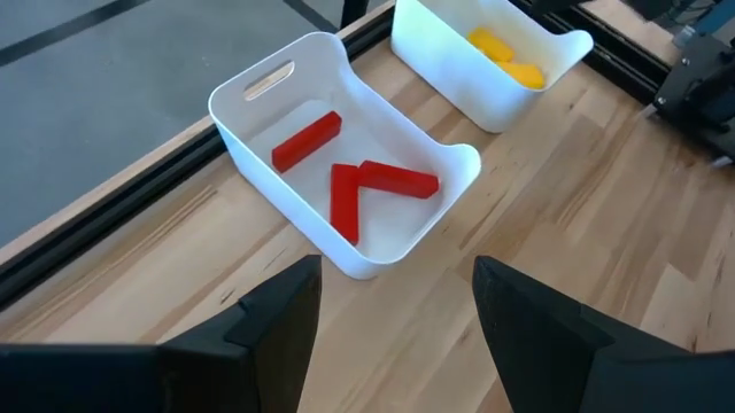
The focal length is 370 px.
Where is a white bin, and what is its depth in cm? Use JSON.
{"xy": [258, 119], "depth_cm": 35.5}
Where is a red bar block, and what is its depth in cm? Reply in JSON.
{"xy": [388, 178], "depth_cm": 34.5}
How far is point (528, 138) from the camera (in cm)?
43.5
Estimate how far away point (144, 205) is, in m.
0.320
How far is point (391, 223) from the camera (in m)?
0.353
